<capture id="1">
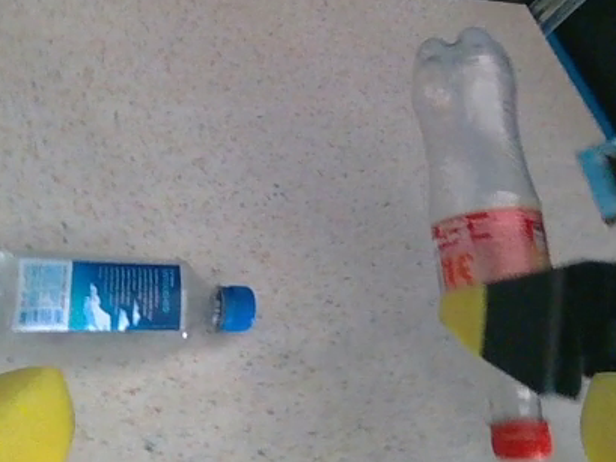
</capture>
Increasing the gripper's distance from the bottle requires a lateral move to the right.
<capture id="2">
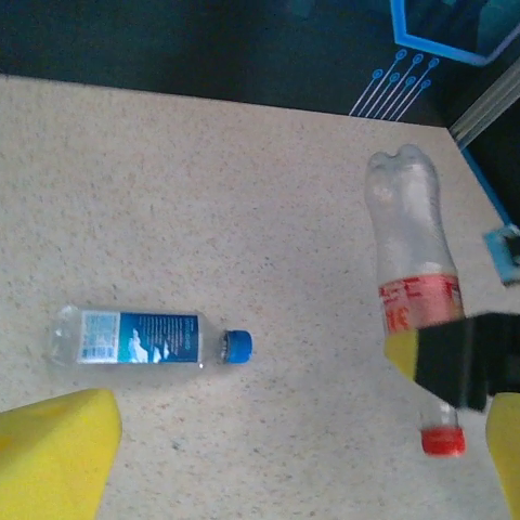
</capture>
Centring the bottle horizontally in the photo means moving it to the right.
